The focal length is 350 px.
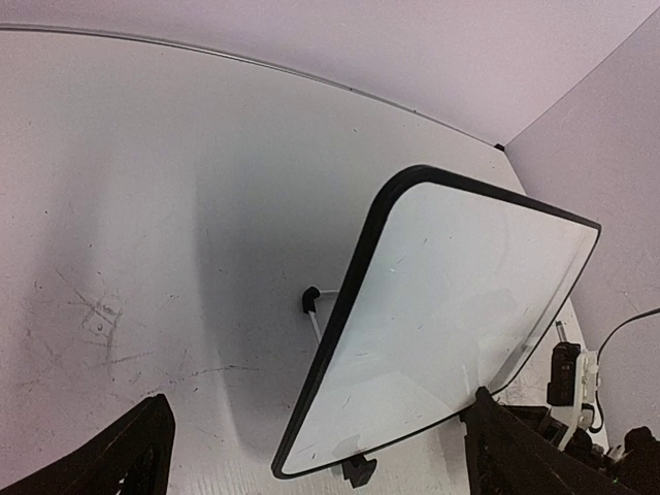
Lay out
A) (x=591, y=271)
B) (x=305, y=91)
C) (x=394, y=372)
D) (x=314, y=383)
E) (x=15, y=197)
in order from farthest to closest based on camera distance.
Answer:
(x=591, y=271), (x=305, y=91), (x=15, y=197), (x=394, y=372), (x=314, y=383)

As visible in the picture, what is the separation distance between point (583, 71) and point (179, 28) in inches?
31.17

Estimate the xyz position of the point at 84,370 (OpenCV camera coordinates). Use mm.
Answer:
(-166, 91, 196)

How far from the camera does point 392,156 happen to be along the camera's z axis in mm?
490

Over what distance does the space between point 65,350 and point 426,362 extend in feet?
0.803

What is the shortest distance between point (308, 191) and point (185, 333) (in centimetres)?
20.2

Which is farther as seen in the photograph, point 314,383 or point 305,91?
point 305,91

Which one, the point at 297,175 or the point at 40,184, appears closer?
the point at 40,184

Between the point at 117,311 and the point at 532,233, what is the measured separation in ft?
0.952

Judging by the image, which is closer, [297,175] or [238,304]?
[238,304]

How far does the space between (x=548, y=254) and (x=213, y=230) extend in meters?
0.272

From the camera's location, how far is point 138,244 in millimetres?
261

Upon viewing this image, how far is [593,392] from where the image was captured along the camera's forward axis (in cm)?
22.3

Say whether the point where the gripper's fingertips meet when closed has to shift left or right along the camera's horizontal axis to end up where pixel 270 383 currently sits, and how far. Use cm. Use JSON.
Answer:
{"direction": "left", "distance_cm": 4.0}

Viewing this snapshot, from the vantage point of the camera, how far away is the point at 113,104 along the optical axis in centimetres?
31.2

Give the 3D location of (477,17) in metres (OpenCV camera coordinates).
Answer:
(0.257, -0.367, 0.455)

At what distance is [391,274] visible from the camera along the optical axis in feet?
0.470

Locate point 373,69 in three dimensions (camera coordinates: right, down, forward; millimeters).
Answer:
(90, -293, 546)

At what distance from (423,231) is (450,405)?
0.649 ft

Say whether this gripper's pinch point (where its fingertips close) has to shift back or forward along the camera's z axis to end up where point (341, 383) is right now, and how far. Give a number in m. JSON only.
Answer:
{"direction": "forward", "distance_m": 0.072}

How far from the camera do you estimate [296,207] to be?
359 millimetres

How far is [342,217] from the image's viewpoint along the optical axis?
0.384 m

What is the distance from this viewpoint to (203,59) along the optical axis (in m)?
0.408

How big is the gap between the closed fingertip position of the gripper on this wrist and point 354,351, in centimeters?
6.6

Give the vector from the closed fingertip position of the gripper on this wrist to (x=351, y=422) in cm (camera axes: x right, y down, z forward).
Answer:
(1.8, 5.8, 10.0)

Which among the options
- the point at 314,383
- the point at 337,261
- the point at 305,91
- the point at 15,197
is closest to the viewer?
the point at 314,383

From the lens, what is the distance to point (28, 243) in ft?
0.694
